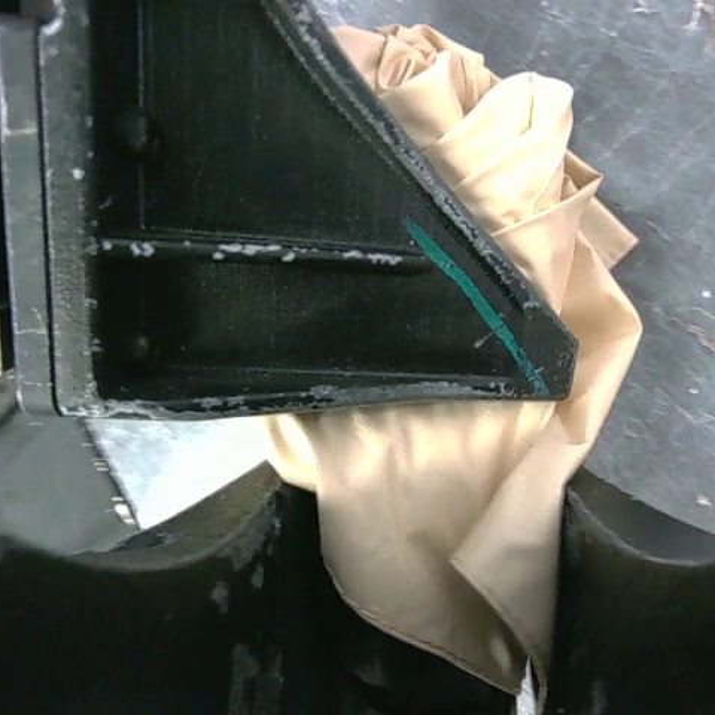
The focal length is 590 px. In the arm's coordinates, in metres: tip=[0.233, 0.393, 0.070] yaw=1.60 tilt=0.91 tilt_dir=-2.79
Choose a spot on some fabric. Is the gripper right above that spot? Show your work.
Fabric: at (441, 495)
Spot straight below the gripper: (482, 404)
Error right in the picture ≈ 0.021 m, after correcting for the viewing angle (in raw pixels, the point is left of the landing spot)
Error up in the picture ≈ -0.006 m
Picture right, in the arm's axes = (cos(yaw), sin(yaw)) = (cos(1.60), sin(1.60)) = (-0.029, 1.000)
Picture up, in the arm's axes = (-sin(yaw), cos(yaw)) = (-1.000, -0.029)
Move = error right × picture right + error up × picture up = 0.021 × (-0.029, 1.000) + (-0.006) × (-1.000, -0.029) = (0.005, 0.021) m
Target = tip + move = (0.233, 0.393) + (0.005, 0.021) = (0.238, 0.414) m
Distance to move = √(0.005² + 0.021²) = 0.022 m
Lined up (within 0.02 m)? 0.022 ≥ 0.02, so no
